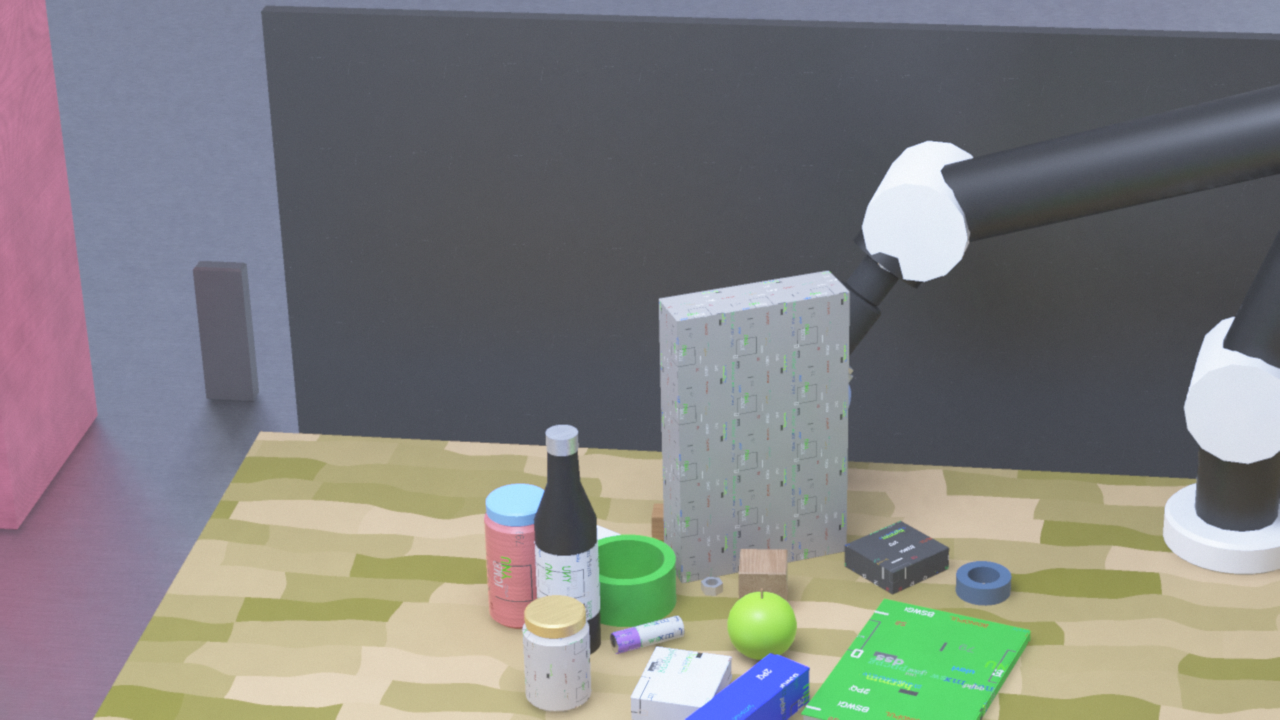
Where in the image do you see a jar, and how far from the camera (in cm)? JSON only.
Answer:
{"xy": [511, 552], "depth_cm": 261.2}

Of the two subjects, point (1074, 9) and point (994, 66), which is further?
point (1074, 9)

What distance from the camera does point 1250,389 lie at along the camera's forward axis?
263.3 centimetres

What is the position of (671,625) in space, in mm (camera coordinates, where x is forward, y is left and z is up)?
(2621, -30, -256)

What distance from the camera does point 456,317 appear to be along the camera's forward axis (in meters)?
3.144

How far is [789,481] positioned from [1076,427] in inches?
20.11

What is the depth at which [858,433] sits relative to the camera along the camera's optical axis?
313.3 centimetres

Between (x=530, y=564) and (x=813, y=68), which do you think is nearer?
(x=530, y=564)

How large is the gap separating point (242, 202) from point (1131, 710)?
119.87 inches

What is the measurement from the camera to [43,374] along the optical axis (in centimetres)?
418.0

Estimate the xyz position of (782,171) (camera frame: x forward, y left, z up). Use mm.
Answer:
(3002, -158, 208)

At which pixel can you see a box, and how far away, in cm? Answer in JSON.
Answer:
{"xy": [754, 422], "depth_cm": 267.2}

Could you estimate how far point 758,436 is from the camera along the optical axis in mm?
2681

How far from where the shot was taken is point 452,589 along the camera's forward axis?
107.35 inches

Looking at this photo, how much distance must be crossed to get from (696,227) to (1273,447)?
721mm

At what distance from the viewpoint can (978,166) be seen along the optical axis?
274.1 cm

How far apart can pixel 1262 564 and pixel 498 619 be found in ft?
2.503

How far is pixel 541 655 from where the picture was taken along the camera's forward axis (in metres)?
2.493

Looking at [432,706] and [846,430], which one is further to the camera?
[846,430]
